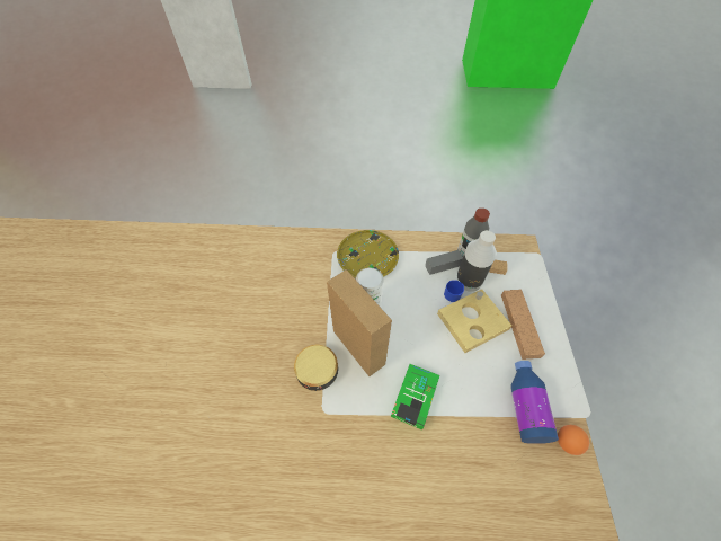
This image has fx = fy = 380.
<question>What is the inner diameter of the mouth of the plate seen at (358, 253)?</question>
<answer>approximately 5.5 inches</answer>
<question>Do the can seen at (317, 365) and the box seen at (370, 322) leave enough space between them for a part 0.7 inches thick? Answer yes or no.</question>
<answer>yes</answer>
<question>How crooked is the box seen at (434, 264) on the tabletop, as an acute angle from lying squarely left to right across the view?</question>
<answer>approximately 18°</answer>
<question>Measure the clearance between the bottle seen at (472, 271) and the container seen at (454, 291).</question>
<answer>approximately 0.3 inches</answer>
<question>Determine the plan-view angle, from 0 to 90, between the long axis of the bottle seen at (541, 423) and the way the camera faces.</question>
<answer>approximately 2°</answer>
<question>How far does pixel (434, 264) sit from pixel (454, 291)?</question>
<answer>approximately 3.0 inches</answer>
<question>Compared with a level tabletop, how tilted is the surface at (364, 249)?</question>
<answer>approximately 0°</answer>
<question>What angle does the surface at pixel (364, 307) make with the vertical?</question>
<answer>approximately 90°</answer>
